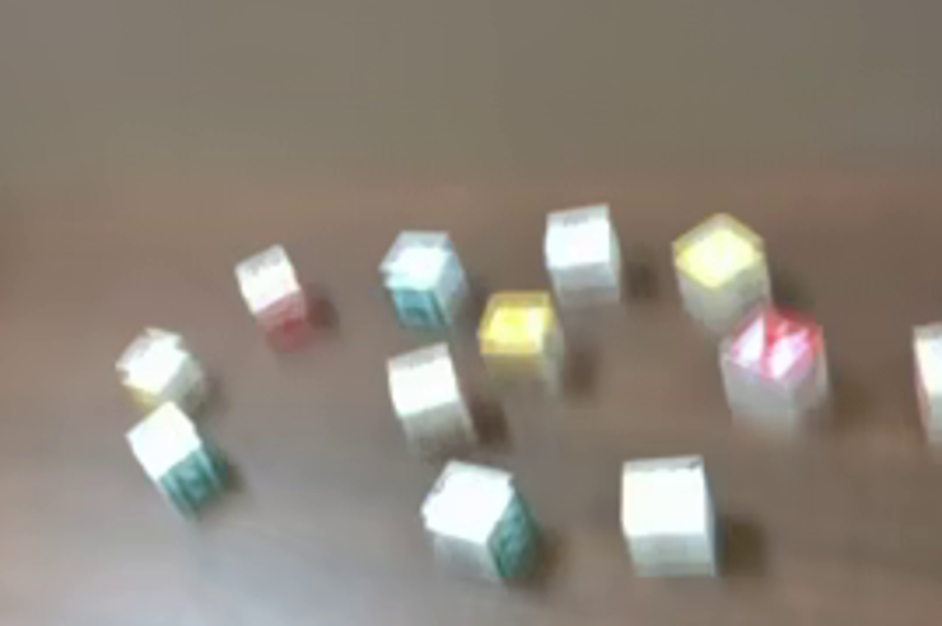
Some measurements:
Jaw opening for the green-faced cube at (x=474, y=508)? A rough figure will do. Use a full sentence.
From the image, the width of the green-faced cube at (x=474, y=508) is estimated at 0.05 meters.
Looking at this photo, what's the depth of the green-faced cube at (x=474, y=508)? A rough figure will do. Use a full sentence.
The camera is separated from the green-faced cube at (x=474, y=508) by 0.46 meters.
